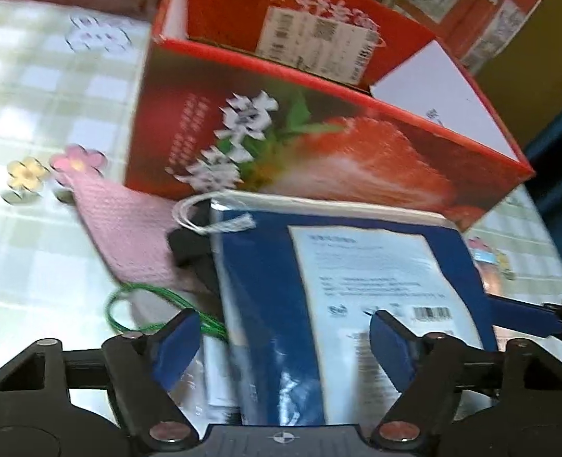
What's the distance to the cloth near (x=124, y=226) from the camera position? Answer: about 231 mm
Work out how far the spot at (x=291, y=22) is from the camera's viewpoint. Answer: about 370 mm
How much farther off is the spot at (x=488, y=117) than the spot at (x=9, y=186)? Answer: about 106 mm
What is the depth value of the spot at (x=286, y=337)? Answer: about 163 mm
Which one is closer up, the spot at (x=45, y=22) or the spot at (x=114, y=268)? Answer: the spot at (x=114, y=268)
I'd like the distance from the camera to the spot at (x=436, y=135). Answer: about 231 mm
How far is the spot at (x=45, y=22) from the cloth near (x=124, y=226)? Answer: about 289 mm
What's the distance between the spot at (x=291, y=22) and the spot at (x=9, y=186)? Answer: about 312 mm
